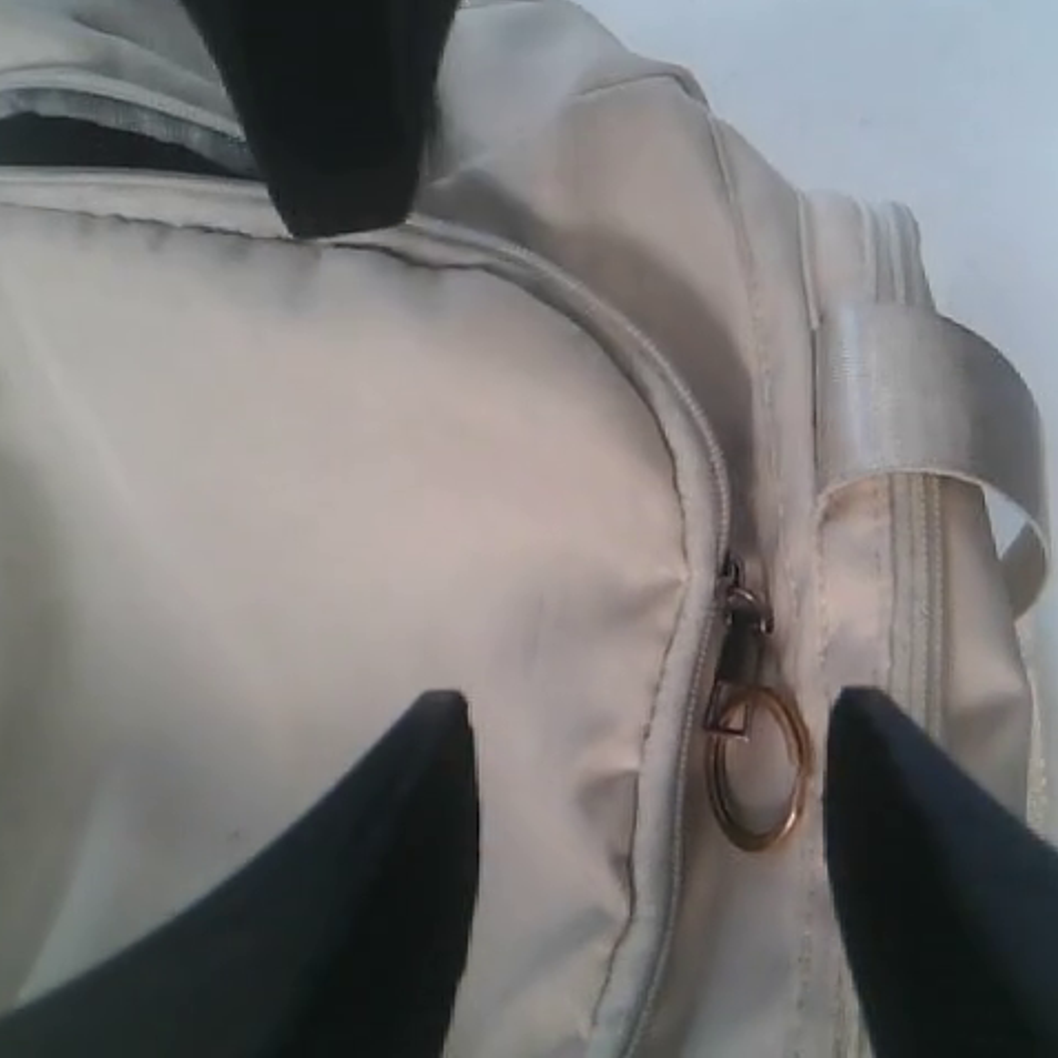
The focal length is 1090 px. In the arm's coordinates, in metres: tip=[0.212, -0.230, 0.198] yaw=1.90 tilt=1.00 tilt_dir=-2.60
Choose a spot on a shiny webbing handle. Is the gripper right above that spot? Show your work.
Shiny webbing handle: pixel (928, 395)
Going straight down, the gripper lands at: (877, 1032)
Offset right in the image ≈ 0.037 m
Offset up in the image ≈ 0.087 m
Image right, in the arm's axes = (cos(yaw), sin(yaw)) = (cos(1.90), sin(1.90)) = (-0.323, 0.946)
Image up, in the arm's axes = (-sin(yaw), cos(yaw)) = (-0.946, -0.323)
Move = offset right * image right + offset up * image up = 0.037 * (-0.323, 0.946) + 0.087 * (-0.946, -0.323) = (-0.094, 0.007) m
Goal = tip + move = (0.212, -0.230) + (-0.094, 0.007) = (0.118, -0.223) m
Distance to move = sqrt((-0.094)^2 + 0.007^2) = 0.094 m
Lined up (within 0.02 m)? 0.094 >= 0.02, so no
